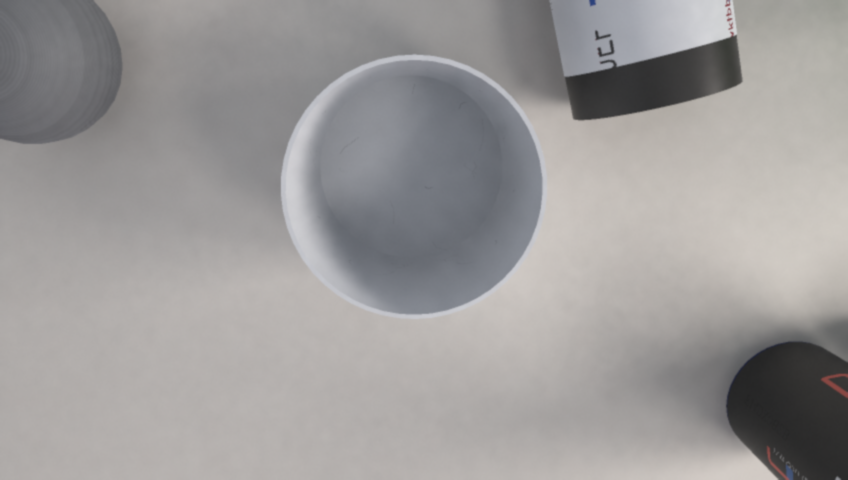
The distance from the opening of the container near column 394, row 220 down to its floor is 5.8 cm.
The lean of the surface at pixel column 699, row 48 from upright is 77 deg.
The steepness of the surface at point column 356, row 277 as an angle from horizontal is 88 deg.
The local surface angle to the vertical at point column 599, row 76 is 37 deg.
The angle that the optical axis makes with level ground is 77 deg.
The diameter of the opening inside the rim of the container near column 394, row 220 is 7.6 cm.
